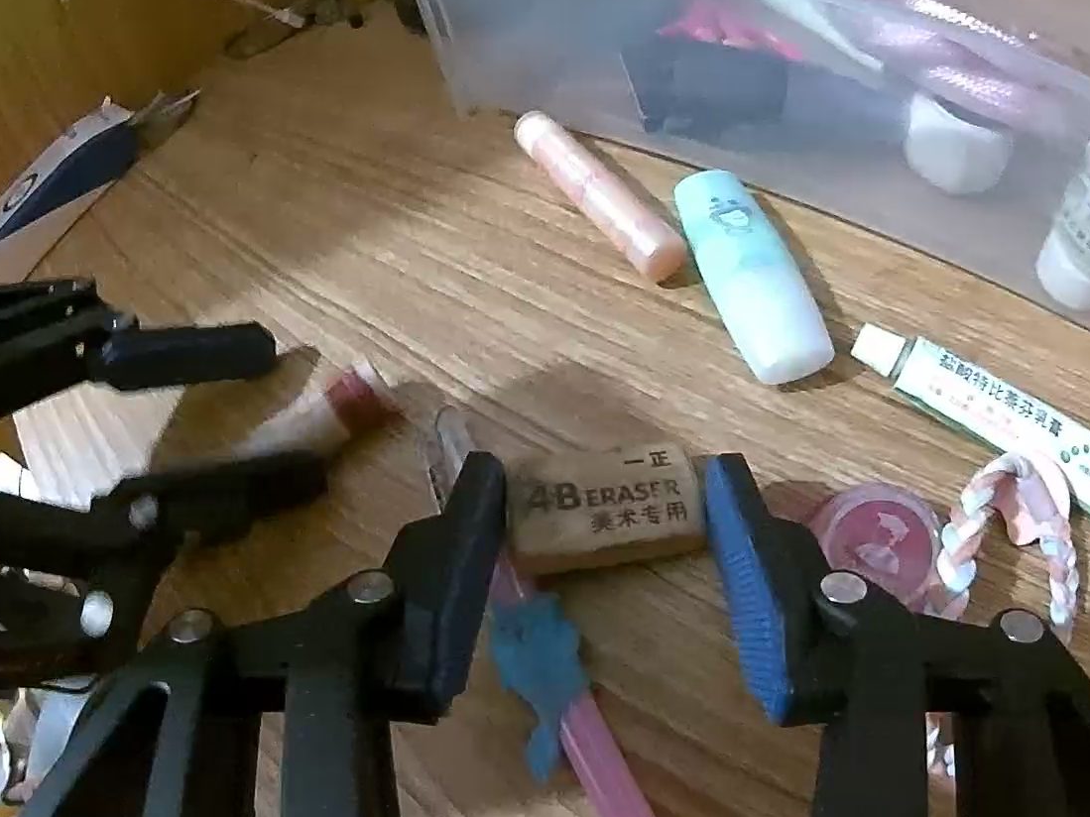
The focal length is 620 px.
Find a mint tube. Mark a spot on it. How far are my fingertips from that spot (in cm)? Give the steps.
Where the fingertips would meet: at (605, 493), depth: about 12.9 cm
Mint tube: at (752, 279), depth: about 15.0 cm
Ahead = object depth - fingertip depth = 15.0 - 12.9 = 2.1 cm
Right of the fingertips: about 3.7 cm
Down from the fingertips: about -4.8 cm
Straight-line distance = sqrt(ahead^2 + right^2 + down^2) = sqrt(2.1^2 + 3.7^2 + (-4.8)^2) = 6.4 cm
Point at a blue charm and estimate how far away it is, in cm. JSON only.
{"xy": [544, 665], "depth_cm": 10.4}
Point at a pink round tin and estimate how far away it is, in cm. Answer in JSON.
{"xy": [876, 531], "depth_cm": 10.7}
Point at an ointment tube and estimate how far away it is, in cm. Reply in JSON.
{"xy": [1000, 427], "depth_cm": 11.8}
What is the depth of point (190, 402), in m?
0.168
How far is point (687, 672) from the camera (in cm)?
10.9
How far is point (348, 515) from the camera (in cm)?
13.9
